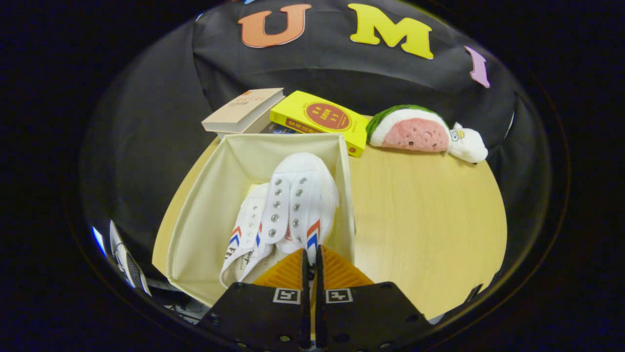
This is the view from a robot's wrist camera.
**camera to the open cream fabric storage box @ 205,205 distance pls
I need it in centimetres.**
Its depth is about 18.3 cm.

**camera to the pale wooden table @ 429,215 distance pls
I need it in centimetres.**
Its depth is about 28.7 cm.

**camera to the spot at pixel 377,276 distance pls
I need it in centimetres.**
Its depth is about 20.9 cm.

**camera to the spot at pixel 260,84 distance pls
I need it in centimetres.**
Its depth is about 53.5 cm.

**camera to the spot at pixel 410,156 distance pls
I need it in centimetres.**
Its depth is about 41.8 cm.

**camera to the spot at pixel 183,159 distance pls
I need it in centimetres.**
Its depth is about 57.3 cm.

